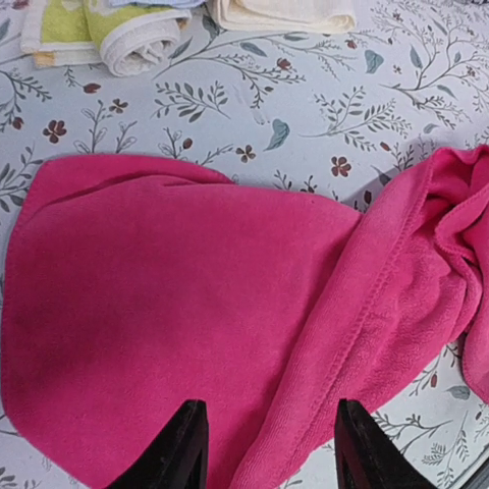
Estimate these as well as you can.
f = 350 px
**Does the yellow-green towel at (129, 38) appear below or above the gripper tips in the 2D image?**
The yellow-green towel at (129, 38) appears above the gripper tips in the 2D image.

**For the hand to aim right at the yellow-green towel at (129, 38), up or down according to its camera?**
It's up.

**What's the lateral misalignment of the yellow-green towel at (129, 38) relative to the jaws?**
Best guess: 8.5 centimeters to the left.

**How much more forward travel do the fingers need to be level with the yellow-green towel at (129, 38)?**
14.6 centimeters ahead.

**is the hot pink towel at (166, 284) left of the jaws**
Yes.

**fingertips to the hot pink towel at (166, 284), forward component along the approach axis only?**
About 9.7 centimeters along the axis.

